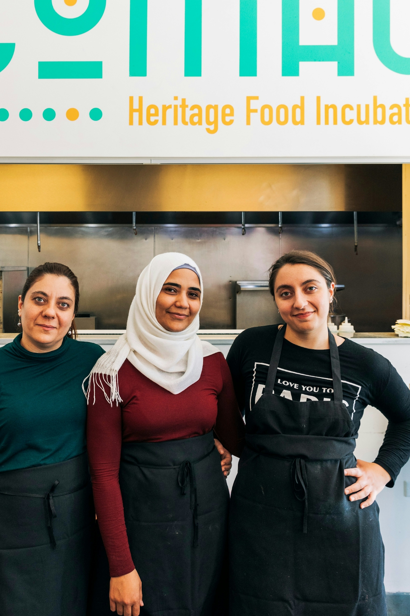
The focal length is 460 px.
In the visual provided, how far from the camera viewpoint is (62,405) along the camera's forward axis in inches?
49.3

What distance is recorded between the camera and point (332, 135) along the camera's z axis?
1998mm

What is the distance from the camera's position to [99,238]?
176 inches

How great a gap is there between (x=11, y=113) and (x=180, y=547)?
5.90ft

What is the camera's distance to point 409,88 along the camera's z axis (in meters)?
1.99

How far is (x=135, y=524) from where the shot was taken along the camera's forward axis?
1.31m

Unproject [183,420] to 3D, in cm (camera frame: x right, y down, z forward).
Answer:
(-6, 31, 131)

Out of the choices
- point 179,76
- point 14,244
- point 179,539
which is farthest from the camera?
point 14,244

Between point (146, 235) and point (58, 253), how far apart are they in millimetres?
883

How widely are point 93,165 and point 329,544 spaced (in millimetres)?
3351

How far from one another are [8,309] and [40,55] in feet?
9.13

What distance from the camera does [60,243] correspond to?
447cm

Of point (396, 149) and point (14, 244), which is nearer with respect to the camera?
point (396, 149)

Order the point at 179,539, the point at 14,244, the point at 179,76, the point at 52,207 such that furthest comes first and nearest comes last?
the point at 14,244 → the point at 52,207 → the point at 179,76 → the point at 179,539

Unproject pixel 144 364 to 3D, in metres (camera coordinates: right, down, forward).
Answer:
(-0.17, 0.16, 1.30)

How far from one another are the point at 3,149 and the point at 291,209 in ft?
8.08

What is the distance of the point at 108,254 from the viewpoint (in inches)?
176

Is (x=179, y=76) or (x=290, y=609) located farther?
(x=179, y=76)

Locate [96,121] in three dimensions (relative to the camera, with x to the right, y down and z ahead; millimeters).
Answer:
(-469, -807, 1944)

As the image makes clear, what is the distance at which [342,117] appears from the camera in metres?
1.99

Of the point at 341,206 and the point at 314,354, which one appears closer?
the point at 314,354

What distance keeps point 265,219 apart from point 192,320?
3.02 meters

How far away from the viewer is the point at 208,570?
1.36 metres
